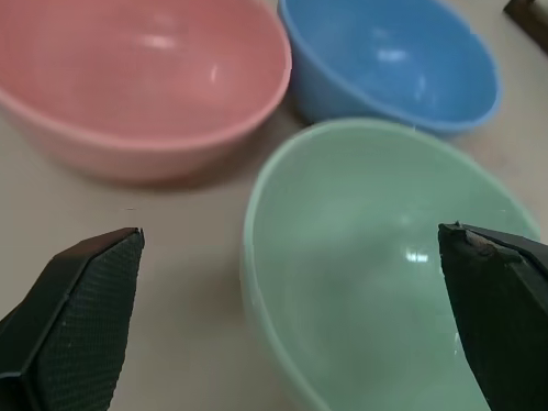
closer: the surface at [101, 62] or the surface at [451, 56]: the surface at [101, 62]
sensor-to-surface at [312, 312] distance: 18.6 cm
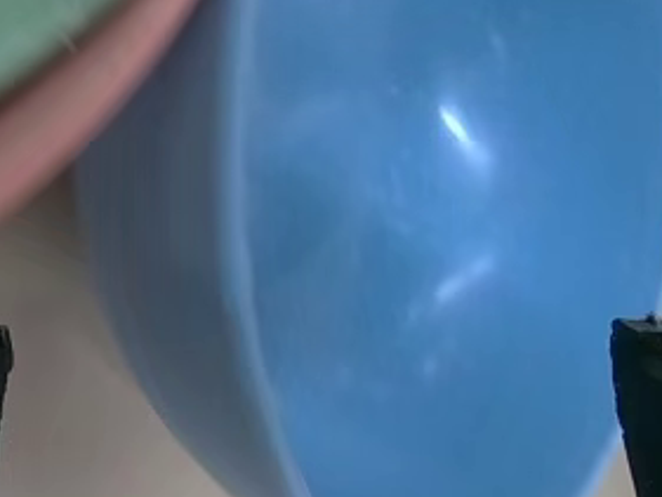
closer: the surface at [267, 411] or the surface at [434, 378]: the surface at [267, 411]
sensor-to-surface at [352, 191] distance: 19.0 cm
